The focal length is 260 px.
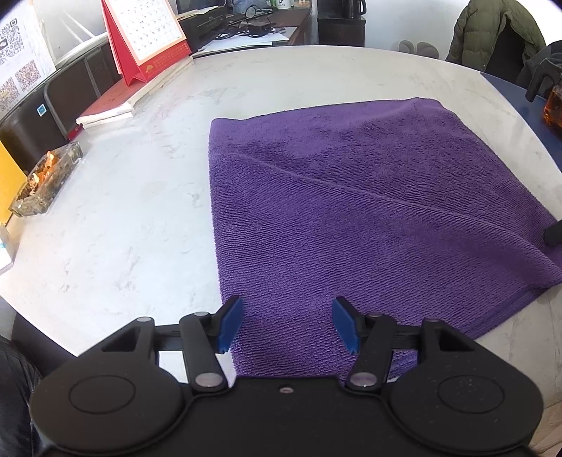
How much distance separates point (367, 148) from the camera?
0.246 metres

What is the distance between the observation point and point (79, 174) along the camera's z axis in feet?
1.002

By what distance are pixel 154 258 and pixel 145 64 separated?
0.427 metres

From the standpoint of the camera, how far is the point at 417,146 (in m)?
0.244

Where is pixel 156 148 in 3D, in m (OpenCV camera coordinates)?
(-0.176, -0.119, 0.302)

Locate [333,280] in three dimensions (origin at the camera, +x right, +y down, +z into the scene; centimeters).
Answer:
(3.0, 2.9, 17.3)

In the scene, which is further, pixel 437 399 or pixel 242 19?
pixel 242 19

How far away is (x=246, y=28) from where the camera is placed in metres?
0.674

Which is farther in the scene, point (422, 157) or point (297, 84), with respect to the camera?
point (297, 84)

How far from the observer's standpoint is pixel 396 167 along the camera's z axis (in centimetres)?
22.8

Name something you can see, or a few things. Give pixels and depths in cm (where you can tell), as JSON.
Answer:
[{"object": "red desk calendar", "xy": [147, 38], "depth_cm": 34.9}, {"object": "glass ashtray", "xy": [47, 183]}, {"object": "pale marble table", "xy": [116, 218], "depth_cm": 24.0}, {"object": "purple towel", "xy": [351, 210], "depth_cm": 20.4}]

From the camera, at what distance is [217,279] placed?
19.1cm

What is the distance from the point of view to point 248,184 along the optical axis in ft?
0.753

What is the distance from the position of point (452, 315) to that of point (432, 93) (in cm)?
36.9

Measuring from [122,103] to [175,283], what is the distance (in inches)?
15.34

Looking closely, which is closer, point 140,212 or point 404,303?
point 404,303

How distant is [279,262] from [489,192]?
0.720ft

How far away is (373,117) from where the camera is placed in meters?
0.278
